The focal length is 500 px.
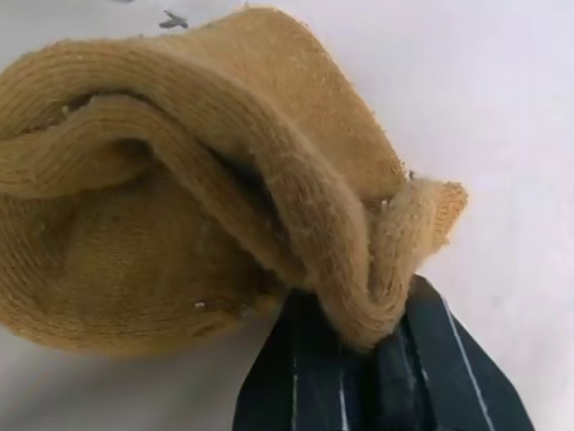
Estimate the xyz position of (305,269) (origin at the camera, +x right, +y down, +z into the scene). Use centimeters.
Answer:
(0.3, 0.8, 6.9)

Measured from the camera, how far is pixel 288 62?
0.12 metres

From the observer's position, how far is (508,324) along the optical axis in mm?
130

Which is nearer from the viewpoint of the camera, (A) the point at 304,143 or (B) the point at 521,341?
(A) the point at 304,143

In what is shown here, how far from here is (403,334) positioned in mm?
64

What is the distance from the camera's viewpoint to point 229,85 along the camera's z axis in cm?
6.2

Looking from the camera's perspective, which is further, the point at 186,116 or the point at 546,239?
the point at 546,239

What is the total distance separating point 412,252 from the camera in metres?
0.07

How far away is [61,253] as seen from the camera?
81mm

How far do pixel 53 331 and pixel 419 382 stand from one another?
2.20 inches

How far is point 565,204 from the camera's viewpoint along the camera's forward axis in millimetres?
162

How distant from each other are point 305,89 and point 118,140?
0.06 metres

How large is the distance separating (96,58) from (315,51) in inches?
2.66

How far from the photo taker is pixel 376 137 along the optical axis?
114mm

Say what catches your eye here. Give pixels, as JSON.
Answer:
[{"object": "mustard-yellow sock", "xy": [177, 204]}]

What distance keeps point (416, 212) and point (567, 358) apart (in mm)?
92

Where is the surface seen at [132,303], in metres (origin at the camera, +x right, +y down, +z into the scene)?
(-0.025, 0.015, 0.082)

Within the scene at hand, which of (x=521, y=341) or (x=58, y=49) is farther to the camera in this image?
(x=521, y=341)
